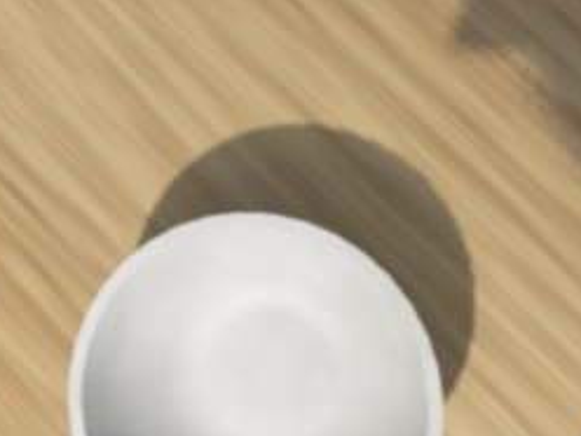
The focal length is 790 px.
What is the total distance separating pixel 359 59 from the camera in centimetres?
20.1

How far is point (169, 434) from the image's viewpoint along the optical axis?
0.205m

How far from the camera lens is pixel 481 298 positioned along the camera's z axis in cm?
19.8

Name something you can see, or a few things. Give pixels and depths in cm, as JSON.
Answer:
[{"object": "bowl", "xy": [251, 387], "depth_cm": 20.6}]

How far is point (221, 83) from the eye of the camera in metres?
0.208
